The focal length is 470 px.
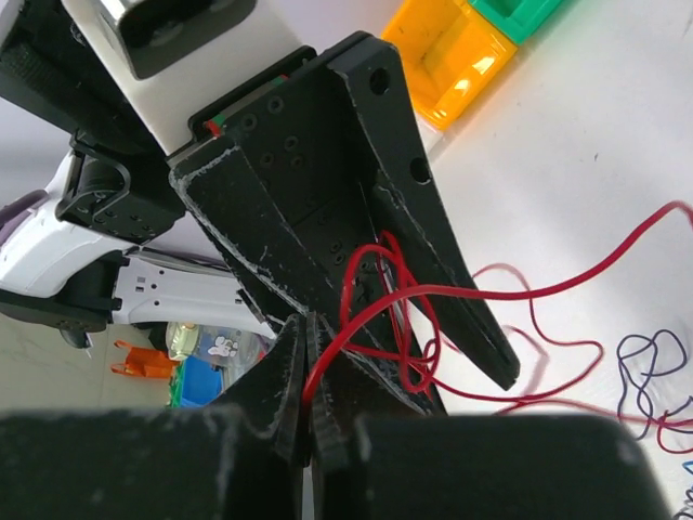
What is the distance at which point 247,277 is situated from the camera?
0.557ft

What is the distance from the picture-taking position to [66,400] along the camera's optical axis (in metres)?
2.444

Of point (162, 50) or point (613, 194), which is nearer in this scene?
point (162, 50)

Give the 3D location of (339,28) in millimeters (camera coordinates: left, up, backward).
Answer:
(11, 320, -647)

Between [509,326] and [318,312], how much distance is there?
36.1 centimetres

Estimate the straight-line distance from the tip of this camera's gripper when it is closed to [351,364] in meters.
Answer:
0.052

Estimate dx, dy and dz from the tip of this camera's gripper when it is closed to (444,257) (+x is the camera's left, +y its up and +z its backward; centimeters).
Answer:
(-4.6, 2.0, -1.6)

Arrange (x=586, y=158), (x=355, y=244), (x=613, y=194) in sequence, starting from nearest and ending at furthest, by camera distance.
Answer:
(x=355, y=244) → (x=613, y=194) → (x=586, y=158)

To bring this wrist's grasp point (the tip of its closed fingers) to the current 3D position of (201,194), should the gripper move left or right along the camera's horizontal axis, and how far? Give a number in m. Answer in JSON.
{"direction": "left", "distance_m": 0.029}

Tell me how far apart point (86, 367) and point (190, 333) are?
2120 millimetres

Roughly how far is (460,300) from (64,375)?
289.6cm

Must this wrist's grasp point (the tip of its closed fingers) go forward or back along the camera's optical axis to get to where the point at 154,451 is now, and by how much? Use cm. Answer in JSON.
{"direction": "back", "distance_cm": 11.8}

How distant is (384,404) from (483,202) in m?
0.487

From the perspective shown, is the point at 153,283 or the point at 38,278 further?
the point at 153,283

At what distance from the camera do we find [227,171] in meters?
0.134

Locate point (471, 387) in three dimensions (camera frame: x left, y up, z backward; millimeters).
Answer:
(-128, -131, -490)

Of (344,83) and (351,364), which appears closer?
(351,364)

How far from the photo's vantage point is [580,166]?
0.447 m

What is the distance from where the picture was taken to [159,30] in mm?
126

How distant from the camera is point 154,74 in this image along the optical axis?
13.5cm

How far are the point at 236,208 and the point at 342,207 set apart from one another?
0.053 meters

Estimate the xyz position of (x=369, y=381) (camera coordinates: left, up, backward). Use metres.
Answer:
(-0.004, -0.023, -0.089)

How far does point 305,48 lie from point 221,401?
0.123 metres

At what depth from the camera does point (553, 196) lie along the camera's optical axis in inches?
18.25

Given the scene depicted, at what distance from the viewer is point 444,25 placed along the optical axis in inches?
25.60

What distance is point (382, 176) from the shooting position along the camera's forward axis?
0.523ft

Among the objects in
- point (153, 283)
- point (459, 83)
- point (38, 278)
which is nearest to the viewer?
point (38, 278)
